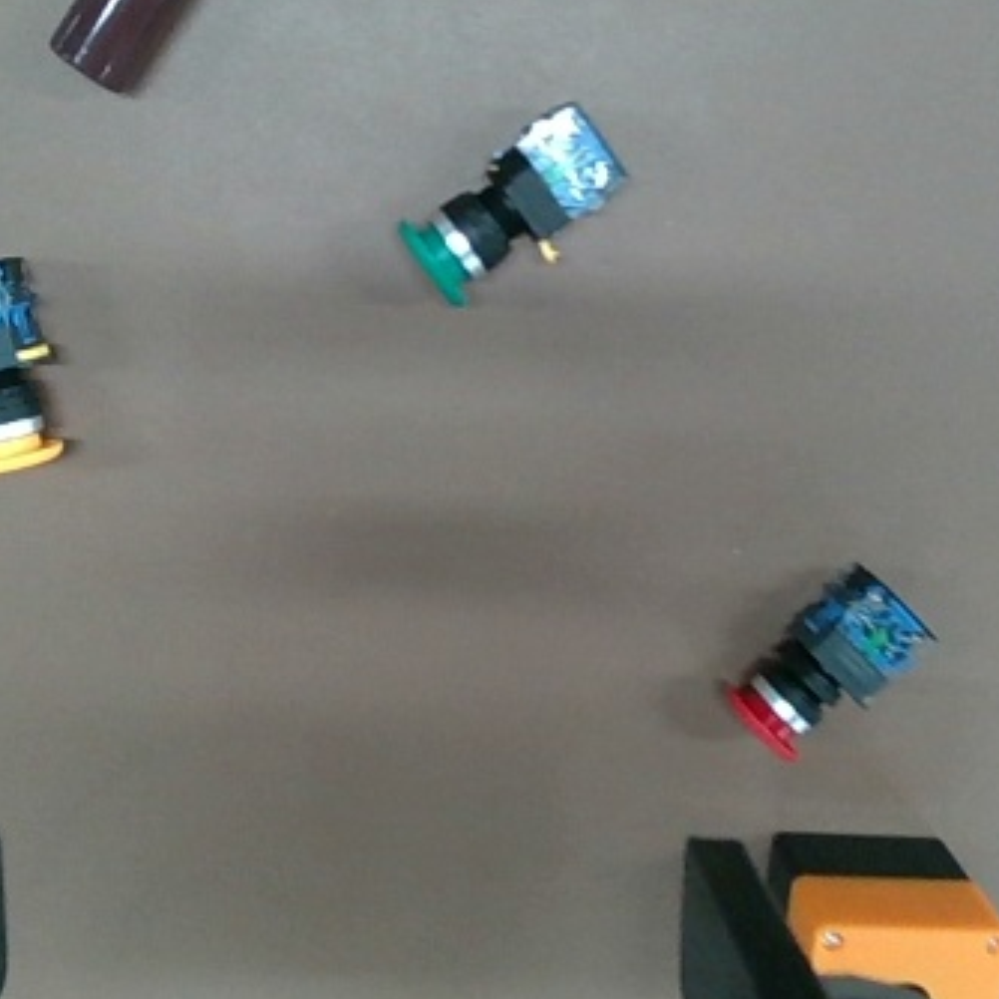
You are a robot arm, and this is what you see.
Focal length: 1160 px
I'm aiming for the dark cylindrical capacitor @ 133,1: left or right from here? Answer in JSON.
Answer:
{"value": "left"}
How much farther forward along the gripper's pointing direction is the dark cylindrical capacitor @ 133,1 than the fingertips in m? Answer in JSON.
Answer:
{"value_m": 0.254}
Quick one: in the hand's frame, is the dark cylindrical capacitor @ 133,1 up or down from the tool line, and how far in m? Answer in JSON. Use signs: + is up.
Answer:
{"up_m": 0.182}
